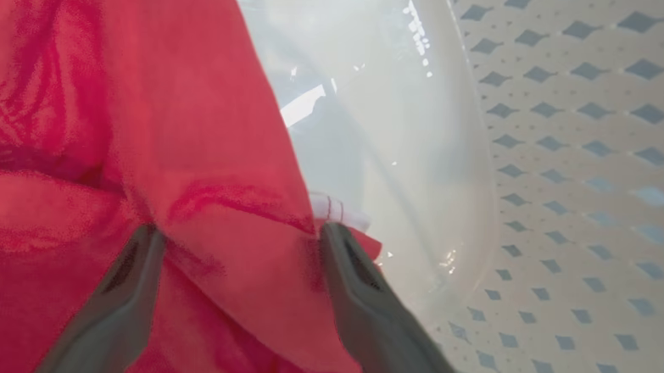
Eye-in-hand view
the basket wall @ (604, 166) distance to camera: 0.141 m
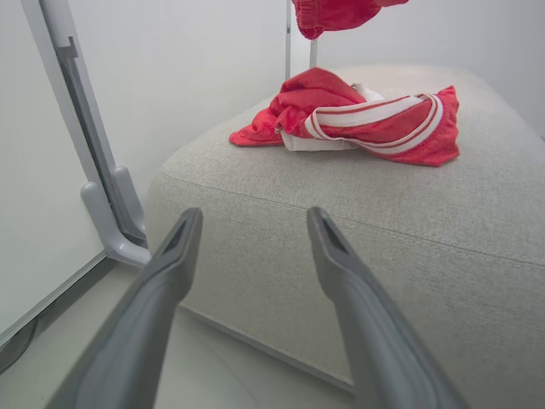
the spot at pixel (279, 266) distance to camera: 0.313 m
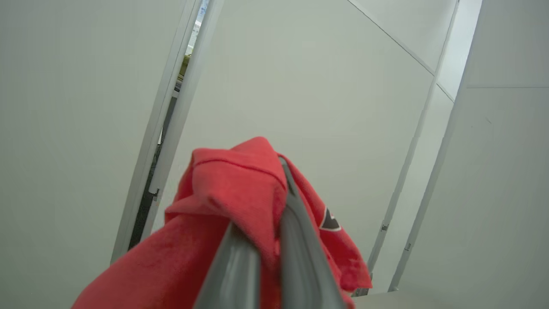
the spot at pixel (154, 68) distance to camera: 0.487 m
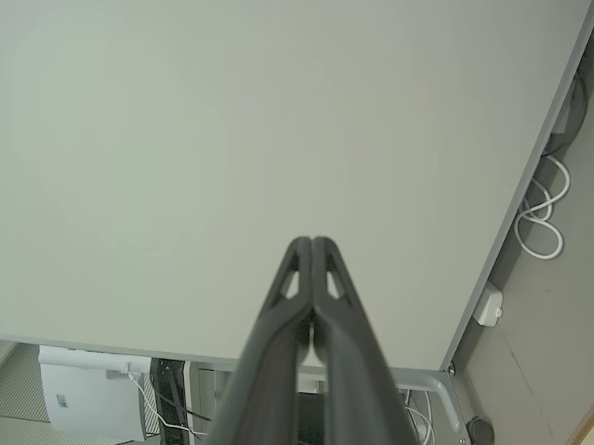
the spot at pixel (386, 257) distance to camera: 0.841 m
